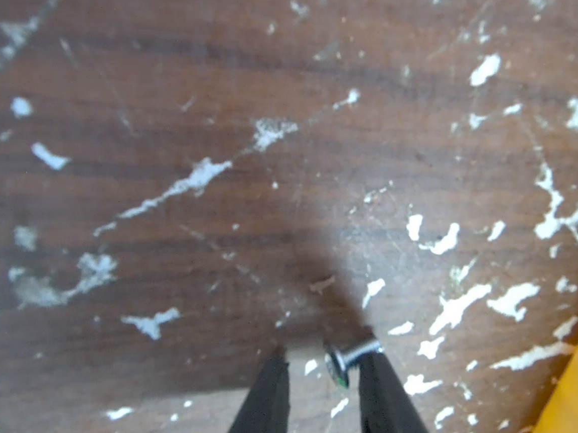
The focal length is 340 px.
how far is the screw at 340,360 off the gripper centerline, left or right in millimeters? 6 mm right
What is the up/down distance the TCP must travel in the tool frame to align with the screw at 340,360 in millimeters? 3 mm up
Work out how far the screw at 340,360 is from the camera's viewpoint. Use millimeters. 95 mm
